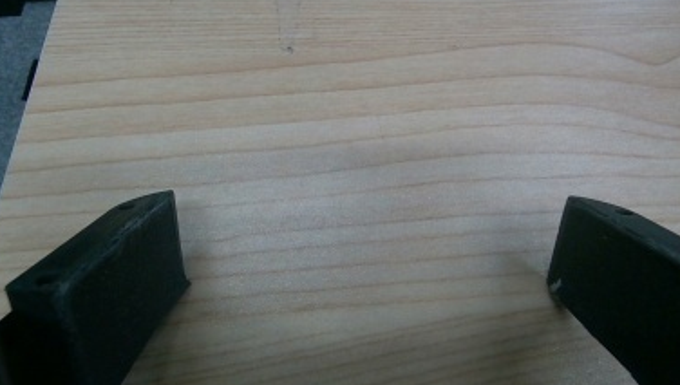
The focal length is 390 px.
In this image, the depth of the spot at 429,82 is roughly 12.7 centimeters.
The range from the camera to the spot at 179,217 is 10.3 centimeters.
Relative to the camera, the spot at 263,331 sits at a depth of 9.2 centimeters.
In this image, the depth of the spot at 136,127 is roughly 11.6 centimeters.
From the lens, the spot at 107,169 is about 10.9 centimeters away.
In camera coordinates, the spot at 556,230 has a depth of 10.6 centimeters.
